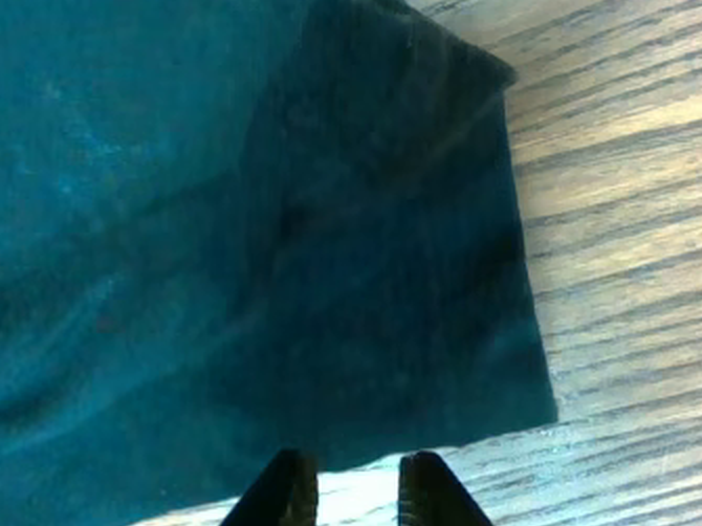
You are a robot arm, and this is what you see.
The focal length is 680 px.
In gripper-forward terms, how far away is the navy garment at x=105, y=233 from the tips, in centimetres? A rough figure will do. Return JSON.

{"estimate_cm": 6}

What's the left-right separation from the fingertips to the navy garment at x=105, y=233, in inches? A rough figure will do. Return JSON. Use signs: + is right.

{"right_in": -2}

